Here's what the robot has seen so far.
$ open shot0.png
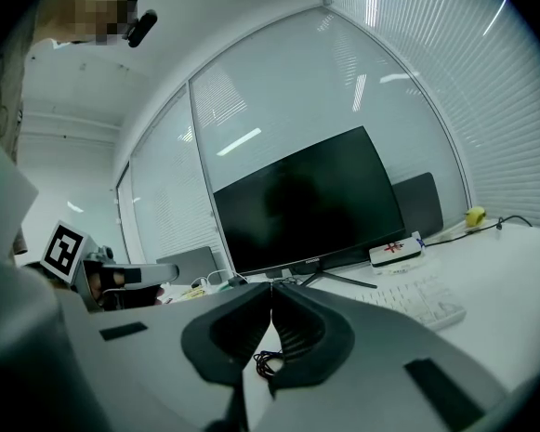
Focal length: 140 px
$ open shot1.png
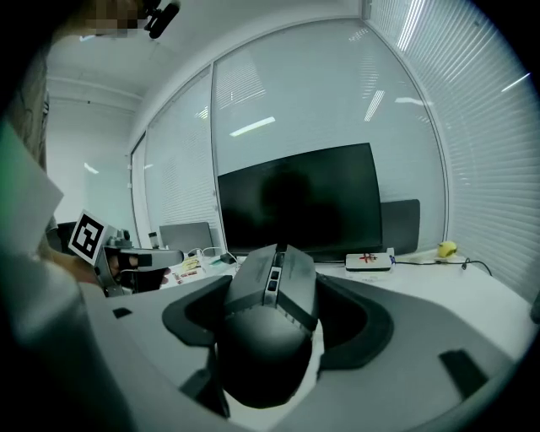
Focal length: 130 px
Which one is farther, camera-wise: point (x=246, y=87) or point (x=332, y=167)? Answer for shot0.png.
Point (x=246, y=87)
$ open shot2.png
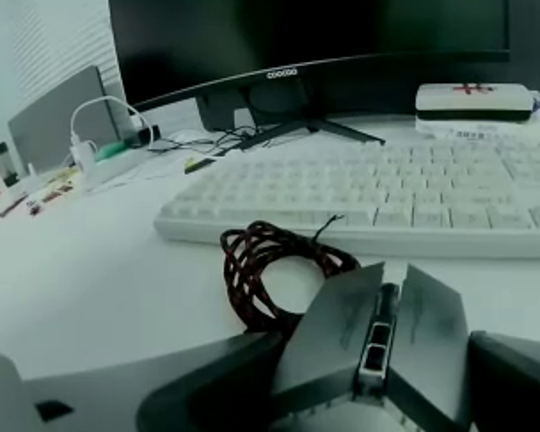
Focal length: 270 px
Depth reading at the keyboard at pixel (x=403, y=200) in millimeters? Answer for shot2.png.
160 mm
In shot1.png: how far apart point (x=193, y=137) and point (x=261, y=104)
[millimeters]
580 mm
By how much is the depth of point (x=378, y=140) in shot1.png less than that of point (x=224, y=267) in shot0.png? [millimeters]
352 mm
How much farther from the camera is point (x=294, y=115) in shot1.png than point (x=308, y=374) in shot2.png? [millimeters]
458 mm
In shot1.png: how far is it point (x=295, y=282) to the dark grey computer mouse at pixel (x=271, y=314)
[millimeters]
28 mm
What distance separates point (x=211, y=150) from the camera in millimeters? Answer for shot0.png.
776 mm
